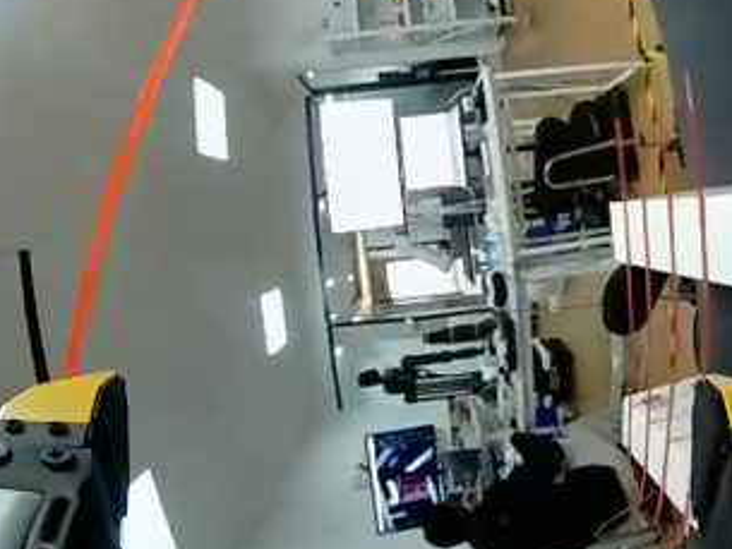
Which one's further back, pixel (572,29) or pixel (229,5)? Tell me briefly.
Answer: Farther: pixel (229,5)
For this image, is the camera closer to pixel (8,13) or not, when compared with pixel (584,49)?
Answer: yes
What's the depth to pixel (411,507)? Tell me briefly.
Answer: About 2.51 m.
How far away does pixel (128,260) sit from the point where this was shot? Tell me briefly.
Answer: Looks like 2.59 m.
Let me know whether pixel (94,149) is farther from the camera than 1 m.
Answer: yes
how far is it pixel (572,29) to pixel (94,149)
Tell me briefly.
Answer: 2.81 m or so.
Please compute the straight-line distance between pixel (8,13) and pixel (584,49). Tell me briefly.
Answer: roughly 2.96 m
